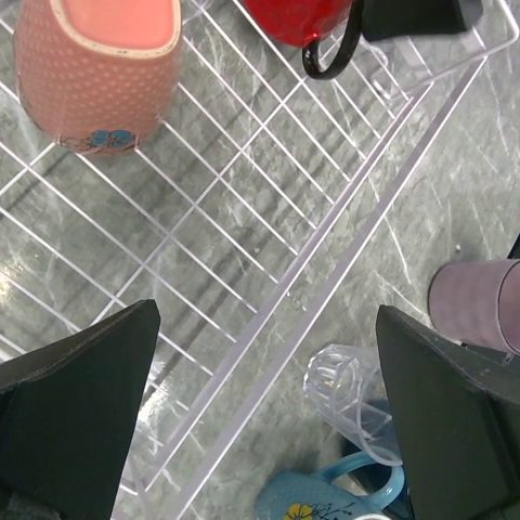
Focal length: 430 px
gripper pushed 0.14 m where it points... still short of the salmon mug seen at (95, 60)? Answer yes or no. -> No.
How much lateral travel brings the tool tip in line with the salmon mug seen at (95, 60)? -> Left: 0.068 m.
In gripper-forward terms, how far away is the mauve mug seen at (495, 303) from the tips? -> 0.130 m.
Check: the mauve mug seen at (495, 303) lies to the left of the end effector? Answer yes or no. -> No.
